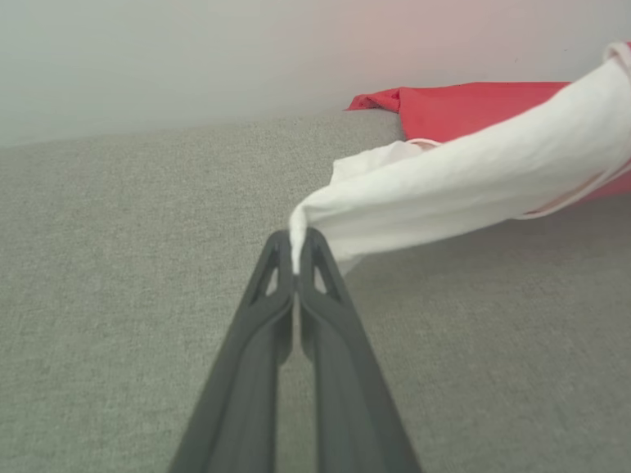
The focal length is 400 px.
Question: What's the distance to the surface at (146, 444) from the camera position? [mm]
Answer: 152

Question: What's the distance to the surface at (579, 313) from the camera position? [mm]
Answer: 189

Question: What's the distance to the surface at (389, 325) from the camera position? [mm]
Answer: 185

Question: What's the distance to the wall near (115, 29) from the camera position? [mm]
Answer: 390

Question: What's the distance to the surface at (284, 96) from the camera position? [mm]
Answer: 475

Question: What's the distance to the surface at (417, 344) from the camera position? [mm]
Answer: 179

